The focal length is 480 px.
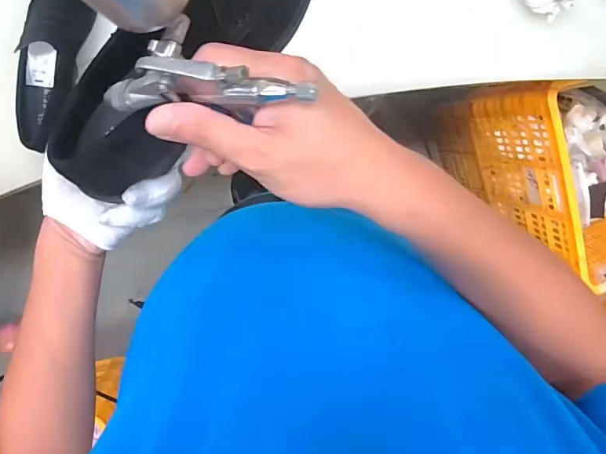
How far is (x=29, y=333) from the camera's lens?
0.34m

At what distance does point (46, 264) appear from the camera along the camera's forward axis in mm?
353

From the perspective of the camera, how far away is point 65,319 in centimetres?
34.9

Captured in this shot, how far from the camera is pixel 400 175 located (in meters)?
0.25

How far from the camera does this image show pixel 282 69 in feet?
0.76

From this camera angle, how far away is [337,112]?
239 millimetres

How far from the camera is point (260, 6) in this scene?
1.020ft

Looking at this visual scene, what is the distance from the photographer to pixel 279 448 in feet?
0.67

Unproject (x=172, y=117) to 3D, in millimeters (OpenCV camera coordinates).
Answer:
(-64, -56, 230)

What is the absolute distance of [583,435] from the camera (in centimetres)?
20.6
